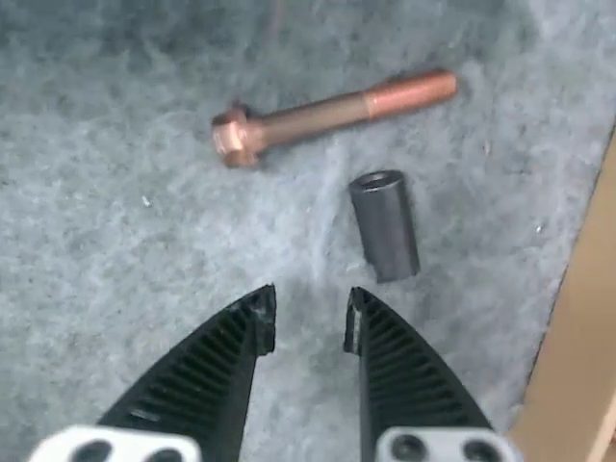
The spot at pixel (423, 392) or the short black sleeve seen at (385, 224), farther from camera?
The short black sleeve seen at (385, 224) is the more distant one.
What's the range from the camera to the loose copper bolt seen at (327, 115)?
I'd say 5.2 in.
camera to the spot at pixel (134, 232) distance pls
Estimated at 5.6 in.
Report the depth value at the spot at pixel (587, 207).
Estimated at 6.5 in.
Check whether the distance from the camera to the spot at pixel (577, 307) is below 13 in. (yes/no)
Yes.
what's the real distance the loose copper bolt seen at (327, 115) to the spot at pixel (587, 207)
About 4.2 in apart.
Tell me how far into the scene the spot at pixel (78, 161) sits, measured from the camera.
About 5.2 in.
